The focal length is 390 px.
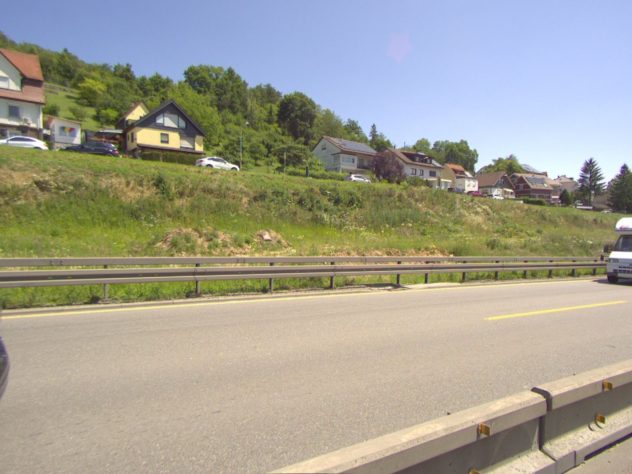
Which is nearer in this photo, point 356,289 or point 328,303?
point 328,303

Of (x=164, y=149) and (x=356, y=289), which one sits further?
(x=164, y=149)

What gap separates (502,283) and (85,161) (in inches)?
1121

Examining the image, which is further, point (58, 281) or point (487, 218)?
point (487, 218)

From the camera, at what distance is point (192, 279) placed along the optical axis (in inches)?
371

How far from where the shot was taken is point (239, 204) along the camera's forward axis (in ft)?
100

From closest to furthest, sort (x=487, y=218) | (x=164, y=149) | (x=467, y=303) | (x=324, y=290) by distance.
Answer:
(x=467, y=303) → (x=324, y=290) → (x=487, y=218) → (x=164, y=149)

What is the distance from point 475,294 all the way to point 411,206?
2878cm

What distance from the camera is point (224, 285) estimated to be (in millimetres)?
10241

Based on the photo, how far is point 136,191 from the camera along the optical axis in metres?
27.1

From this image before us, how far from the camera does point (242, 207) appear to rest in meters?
28.8

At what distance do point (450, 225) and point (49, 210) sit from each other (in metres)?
33.6

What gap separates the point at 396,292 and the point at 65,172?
2513 cm

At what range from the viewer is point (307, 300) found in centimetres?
911

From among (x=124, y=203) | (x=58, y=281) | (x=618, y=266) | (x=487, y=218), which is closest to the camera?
(x=58, y=281)

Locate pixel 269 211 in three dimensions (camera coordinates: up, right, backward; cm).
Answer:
(185, -358, -2955)

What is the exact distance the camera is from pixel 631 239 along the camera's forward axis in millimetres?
17685

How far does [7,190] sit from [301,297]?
21595 mm

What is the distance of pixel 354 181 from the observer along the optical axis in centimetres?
4597

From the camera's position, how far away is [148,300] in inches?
315

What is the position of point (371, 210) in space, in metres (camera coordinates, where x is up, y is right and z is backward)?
(2.31, 5.02, -35.58)

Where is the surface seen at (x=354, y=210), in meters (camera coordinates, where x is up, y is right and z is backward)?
(2.30, 3.38, -34.82)

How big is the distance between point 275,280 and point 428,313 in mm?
6195
